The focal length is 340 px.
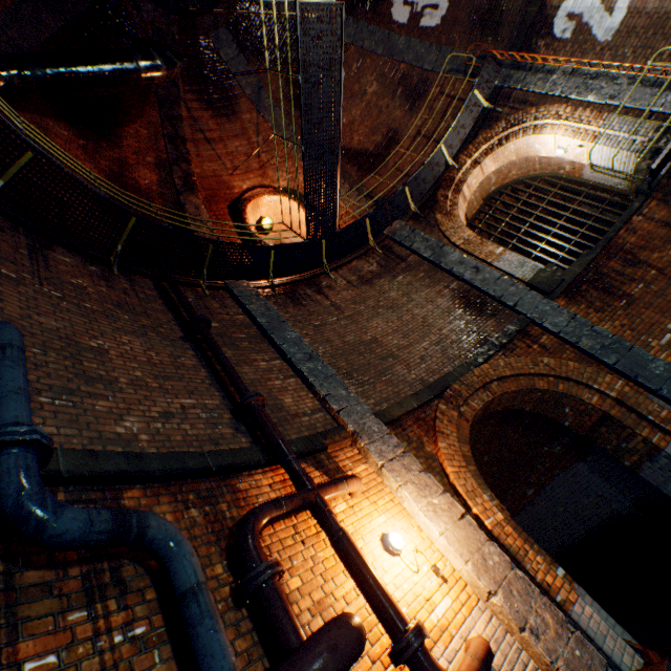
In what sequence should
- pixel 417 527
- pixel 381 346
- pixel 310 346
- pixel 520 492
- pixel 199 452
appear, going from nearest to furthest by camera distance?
pixel 199 452
pixel 417 527
pixel 310 346
pixel 381 346
pixel 520 492

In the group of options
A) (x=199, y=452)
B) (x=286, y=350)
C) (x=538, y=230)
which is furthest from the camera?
(x=538, y=230)

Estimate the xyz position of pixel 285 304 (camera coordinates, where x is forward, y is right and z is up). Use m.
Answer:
(8.60, -1.28, 0.79)

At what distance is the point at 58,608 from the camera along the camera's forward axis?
1911 mm

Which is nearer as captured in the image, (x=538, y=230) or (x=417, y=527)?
(x=417, y=527)

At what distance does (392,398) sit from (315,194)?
5.40m

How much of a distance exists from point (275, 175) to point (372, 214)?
4.41m

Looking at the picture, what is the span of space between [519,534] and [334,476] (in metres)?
2.92

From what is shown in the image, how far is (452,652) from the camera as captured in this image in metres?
3.37

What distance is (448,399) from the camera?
21.9 ft

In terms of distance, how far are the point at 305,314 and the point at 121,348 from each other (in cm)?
454

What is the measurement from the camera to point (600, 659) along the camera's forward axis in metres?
3.69

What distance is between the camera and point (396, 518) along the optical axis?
4523 mm

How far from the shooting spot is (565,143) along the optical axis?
360 inches

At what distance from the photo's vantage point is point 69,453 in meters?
2.62

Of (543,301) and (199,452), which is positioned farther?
(543,301)

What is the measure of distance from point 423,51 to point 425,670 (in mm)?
14797

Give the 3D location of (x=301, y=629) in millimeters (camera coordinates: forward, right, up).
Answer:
(2463, -250, -2159)

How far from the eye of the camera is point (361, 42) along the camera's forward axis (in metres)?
11.6

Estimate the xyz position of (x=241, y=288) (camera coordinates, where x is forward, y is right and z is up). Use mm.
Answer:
(8211, -2296, 1142)

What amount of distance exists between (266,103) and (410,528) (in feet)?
45.0

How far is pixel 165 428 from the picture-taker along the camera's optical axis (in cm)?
378

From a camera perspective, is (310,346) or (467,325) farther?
(467,325)
